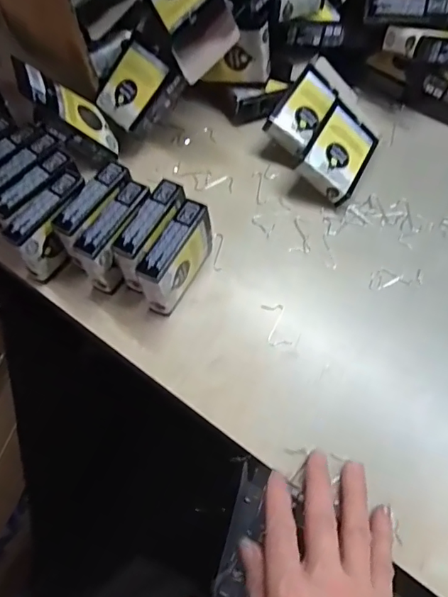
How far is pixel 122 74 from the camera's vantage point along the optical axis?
0.441 meters

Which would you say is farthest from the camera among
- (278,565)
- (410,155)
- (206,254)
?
(410,155)

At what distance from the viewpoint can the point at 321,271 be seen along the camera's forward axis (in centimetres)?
40.1

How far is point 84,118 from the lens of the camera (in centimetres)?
43.2

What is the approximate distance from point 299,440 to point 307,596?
0.343ft

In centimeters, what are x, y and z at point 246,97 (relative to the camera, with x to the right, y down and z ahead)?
(2.1, -18.5, 46.3)

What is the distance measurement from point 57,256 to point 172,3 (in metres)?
0.229

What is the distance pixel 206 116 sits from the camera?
483 millimetres

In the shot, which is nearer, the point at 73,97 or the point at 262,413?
the point at 262,413

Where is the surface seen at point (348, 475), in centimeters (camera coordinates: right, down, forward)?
(8.3, 11.8, 31.7)

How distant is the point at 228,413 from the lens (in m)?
0.345

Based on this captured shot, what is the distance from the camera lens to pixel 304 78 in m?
0.443

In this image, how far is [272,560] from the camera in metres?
0.266

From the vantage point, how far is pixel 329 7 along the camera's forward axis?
0.458 metres

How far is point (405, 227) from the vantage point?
420 mm

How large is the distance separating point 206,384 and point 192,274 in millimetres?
90

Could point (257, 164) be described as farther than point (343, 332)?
Yes

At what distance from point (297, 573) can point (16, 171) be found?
34.2 cm

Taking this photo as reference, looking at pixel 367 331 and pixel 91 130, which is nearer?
pixel 367 331

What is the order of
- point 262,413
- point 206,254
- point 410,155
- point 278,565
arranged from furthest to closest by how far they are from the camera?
point 410,155 > point 206,254 > point 262,413 > point 278,565

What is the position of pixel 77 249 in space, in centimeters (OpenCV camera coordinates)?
(-10.5, -3.5, 35.4)

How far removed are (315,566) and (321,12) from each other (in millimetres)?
448

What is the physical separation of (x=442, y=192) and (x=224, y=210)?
19.2 centimetres
